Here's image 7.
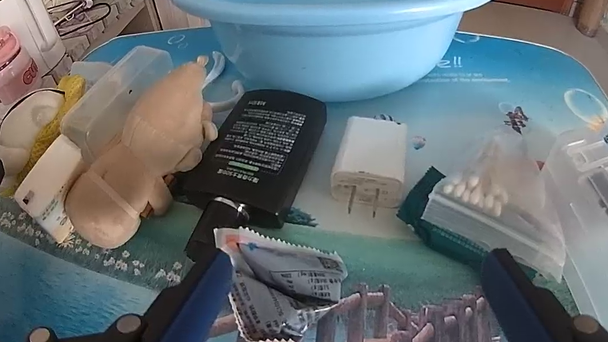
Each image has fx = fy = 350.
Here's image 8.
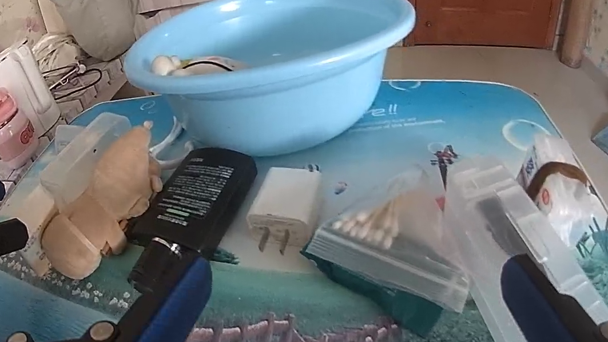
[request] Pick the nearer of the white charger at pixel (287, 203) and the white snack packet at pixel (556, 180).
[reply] white snack packet
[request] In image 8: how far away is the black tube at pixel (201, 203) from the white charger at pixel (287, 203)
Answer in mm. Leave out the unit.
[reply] 58
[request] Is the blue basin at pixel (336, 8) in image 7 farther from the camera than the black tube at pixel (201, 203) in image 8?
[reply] No.
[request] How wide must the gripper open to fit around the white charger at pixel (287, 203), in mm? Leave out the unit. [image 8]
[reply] 40
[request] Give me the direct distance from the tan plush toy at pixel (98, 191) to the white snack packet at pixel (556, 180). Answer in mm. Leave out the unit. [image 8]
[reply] 275
